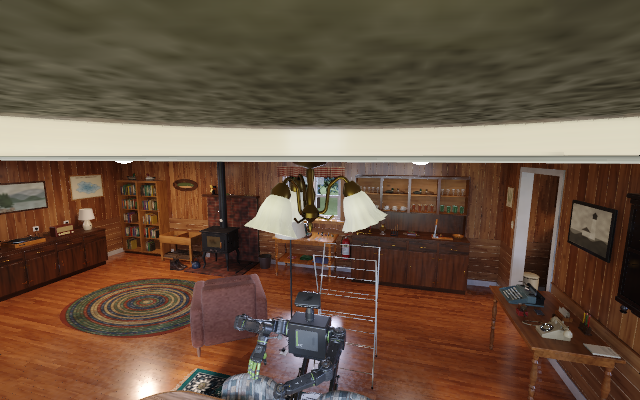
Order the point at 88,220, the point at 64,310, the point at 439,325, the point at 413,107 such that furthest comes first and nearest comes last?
the point at 88,220
the point at 64,310
the point at 439,325
the point at 413,107

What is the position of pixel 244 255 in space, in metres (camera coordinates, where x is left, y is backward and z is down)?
(1.624, -6.252, 1.194)

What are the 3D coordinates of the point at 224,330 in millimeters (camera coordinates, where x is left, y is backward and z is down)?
(1076, -3276, 1471)

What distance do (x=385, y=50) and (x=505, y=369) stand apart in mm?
3919

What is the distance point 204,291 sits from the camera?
3.161 meters

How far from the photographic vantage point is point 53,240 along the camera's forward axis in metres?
5.120

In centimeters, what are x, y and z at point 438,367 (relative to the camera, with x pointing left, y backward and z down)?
(-127.2, -312.1, 179.8)

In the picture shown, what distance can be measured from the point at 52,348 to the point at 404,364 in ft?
13.388

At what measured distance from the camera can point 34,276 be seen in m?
4.861

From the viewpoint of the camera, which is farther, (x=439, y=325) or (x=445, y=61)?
(x=439, y=325)

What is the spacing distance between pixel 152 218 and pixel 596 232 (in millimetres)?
7402

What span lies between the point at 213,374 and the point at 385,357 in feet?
6.104

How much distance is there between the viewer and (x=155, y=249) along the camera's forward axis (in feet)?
22.397

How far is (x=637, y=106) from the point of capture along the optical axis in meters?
0.581

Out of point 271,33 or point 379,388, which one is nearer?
point 271,33

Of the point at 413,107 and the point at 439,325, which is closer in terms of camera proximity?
the point at 413,107

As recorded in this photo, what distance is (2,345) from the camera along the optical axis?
347.9 centimetres

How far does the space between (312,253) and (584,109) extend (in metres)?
5.467

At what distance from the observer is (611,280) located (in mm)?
2349

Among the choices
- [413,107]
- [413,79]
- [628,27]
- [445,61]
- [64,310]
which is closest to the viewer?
[628,27]

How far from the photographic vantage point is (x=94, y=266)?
19.380 feet

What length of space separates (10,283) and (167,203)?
2782mm

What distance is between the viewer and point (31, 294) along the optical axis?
15.664 ft
